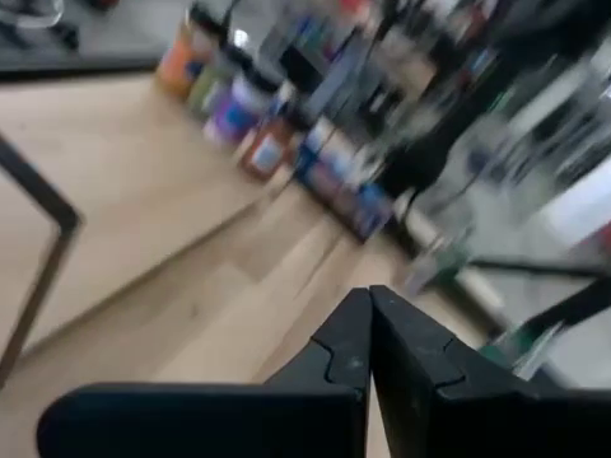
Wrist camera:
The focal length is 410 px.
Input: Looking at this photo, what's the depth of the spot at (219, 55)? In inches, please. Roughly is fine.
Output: 18 in, roughly.
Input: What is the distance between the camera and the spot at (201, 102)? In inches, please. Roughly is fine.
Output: About 19 in from the camera.
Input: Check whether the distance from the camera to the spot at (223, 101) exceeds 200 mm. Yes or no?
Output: yes
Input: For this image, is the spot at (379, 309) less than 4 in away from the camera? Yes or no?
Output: yes
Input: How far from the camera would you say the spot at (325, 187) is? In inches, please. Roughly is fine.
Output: Roughly 26 in.
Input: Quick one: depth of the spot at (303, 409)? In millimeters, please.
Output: The depth is 34 mm.
